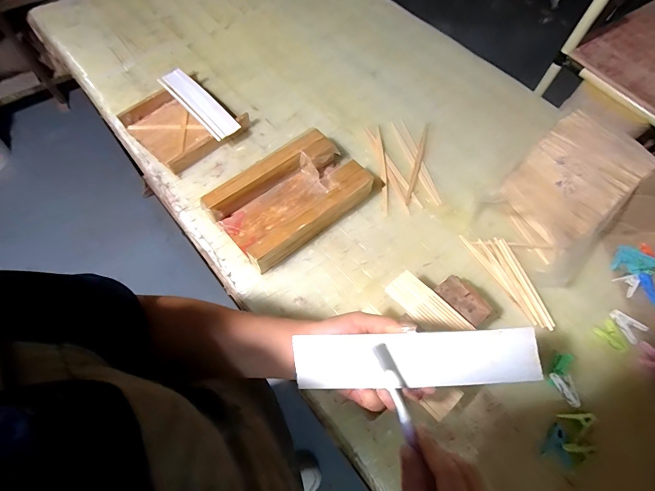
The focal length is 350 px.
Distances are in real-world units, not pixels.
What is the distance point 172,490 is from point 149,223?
5.519 feet

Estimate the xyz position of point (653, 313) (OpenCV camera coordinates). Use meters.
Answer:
(0.563, 0.118, 0.597)

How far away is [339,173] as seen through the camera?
658 mm

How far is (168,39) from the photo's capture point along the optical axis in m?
0.94

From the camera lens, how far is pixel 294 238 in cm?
60.1

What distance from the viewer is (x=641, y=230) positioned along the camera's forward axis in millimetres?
677

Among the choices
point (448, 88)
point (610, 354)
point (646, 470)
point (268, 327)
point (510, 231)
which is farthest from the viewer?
point (448, 88)

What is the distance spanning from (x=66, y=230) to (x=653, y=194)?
7.345 feet

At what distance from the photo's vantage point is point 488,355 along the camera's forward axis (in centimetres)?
34.3

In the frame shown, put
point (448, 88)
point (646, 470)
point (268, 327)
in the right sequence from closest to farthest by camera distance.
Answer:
1. point (268, 327)
2. point (646, 470)
3. point (448, 88)

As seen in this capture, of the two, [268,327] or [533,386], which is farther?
[533,386]

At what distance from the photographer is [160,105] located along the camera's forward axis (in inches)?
31.16

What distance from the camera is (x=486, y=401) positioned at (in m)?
0.53

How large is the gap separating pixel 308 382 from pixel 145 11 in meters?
1.14

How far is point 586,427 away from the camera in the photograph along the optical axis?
0.51 m

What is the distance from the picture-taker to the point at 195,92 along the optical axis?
82.3 centimetres

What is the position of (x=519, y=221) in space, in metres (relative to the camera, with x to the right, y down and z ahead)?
(0.379, -0.046, 0.681)

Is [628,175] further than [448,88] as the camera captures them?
No

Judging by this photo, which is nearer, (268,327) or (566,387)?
(268,327)

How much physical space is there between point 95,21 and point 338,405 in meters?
1.19

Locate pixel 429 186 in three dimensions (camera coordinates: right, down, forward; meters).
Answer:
(0.212, -0.122, 0.716)

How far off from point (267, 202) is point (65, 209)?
5.486 ft

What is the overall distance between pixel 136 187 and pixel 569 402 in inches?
73.30
